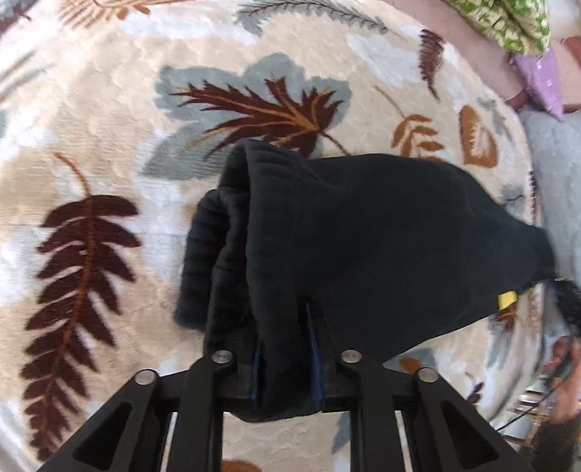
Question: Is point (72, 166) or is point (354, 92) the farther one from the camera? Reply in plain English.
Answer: Between point (354, 92) and point (72, 166), the one that lies farther from the camera is point (354, 92).

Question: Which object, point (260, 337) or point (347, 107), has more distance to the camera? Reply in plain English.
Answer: Measured from the camera, the farther of point (260, 337) and point (347, 107) is point (347, 107).

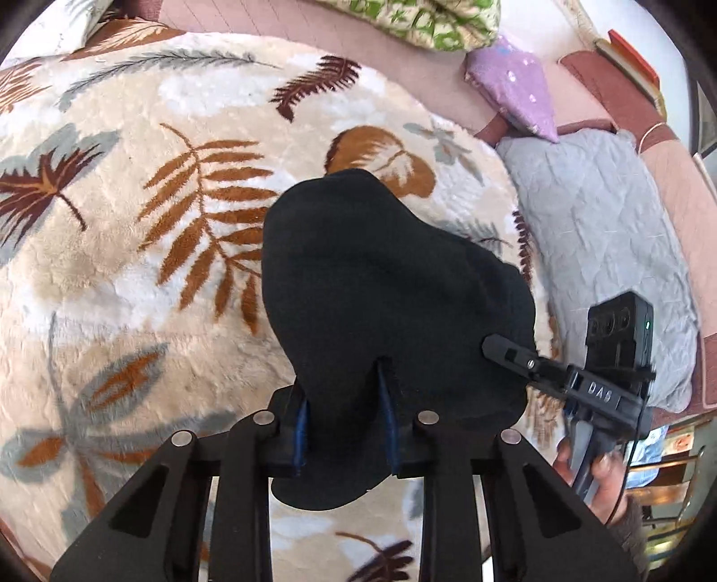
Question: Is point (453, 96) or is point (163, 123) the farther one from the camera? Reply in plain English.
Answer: Between point (163, 123) and point (453, 96), the one that lies farther from the camera is point (453, 96).

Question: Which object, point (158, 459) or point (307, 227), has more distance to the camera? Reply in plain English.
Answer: Measured from the camera, the farther of point (158, 459) and point (307, 227) is point (307, 227).

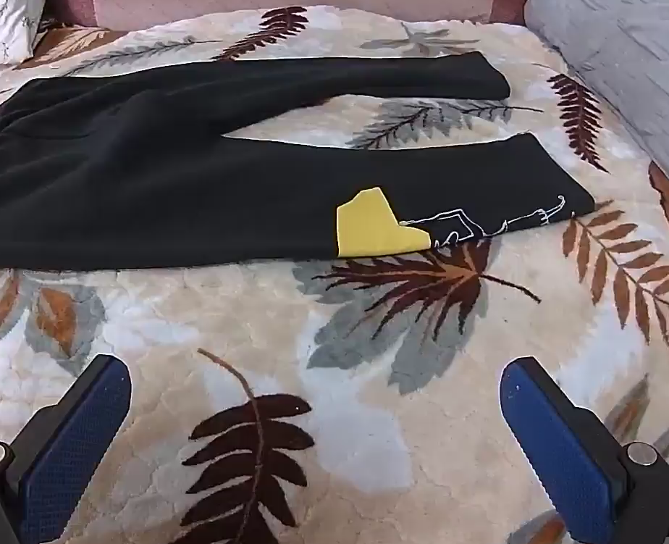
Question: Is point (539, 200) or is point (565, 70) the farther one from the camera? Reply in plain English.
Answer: Between point (565, 70) and point (539, 200), the one that lies farther from the camera is point (565, 70).

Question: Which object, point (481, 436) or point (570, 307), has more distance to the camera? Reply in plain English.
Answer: Measured from the camera, the farther of point (481, 436) and point (570, 307) is point (570, 307).

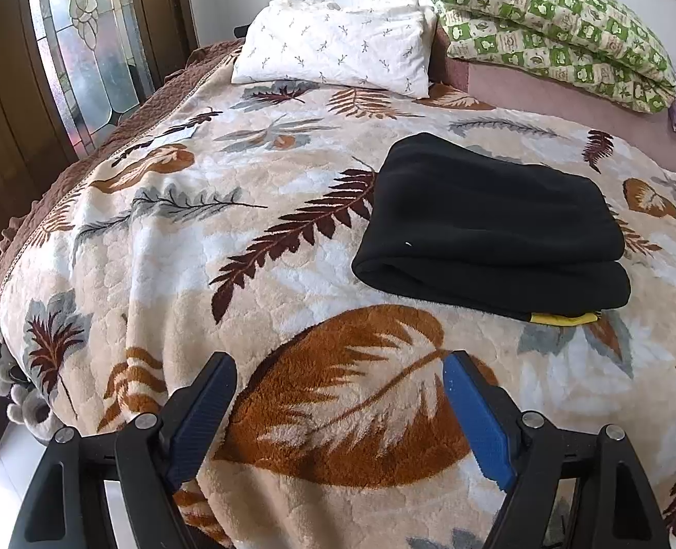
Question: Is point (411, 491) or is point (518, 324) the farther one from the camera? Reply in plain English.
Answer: Between point (518, 324) and point (411, 491), the one that lies farther from the camera is point (518, 324).

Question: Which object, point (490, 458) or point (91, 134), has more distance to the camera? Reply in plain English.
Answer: Measured from the camera, the farther of point (490, 458) and point (91, 134) is point (91, 134).

